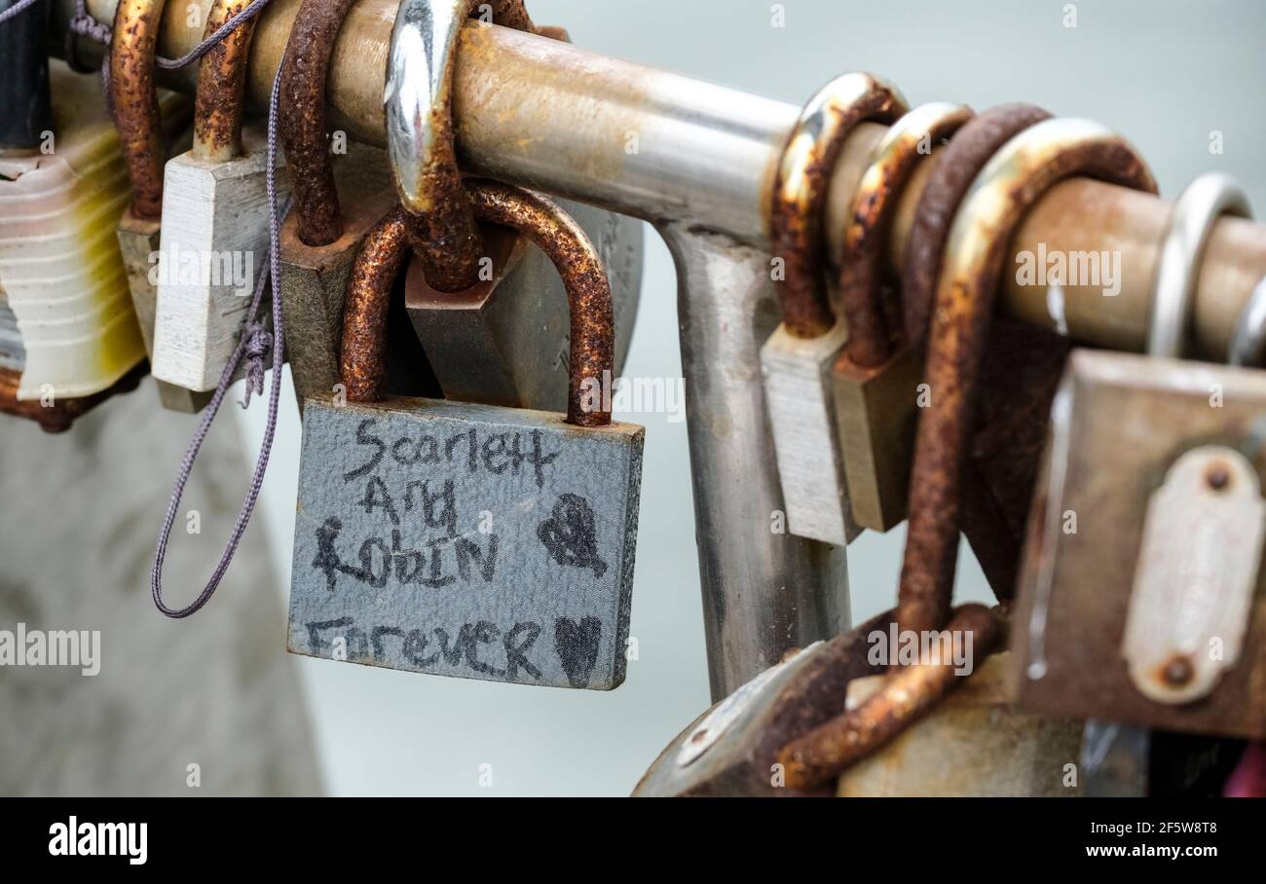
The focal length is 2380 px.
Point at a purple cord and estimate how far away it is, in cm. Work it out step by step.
Position in the image: (247, 349)
Opposite edges: (181, 618), (278, 71)
Apparent span = √((278 - 181)² + (618 - 71)²) = 556 px
Real span ≈ 6.9 cm
Depth = focal length · real span / apparent span = 2380 · 6.9 / 556 = 29.5 cm
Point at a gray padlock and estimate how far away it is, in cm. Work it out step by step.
Position in the image: (467, 497)
Opposite edges: (460, 677), (490, 182)
Apparent span = √((490 - 460)² + (677 - 182)²) = 496 px
Real span ≈ 6.0 cm
Depth = focal length · real span / apparent span = 2380 · 6.0 / 496 = 28.8 cm
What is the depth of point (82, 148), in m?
0.30
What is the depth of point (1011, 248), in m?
0.23
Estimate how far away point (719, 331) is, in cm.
26.6
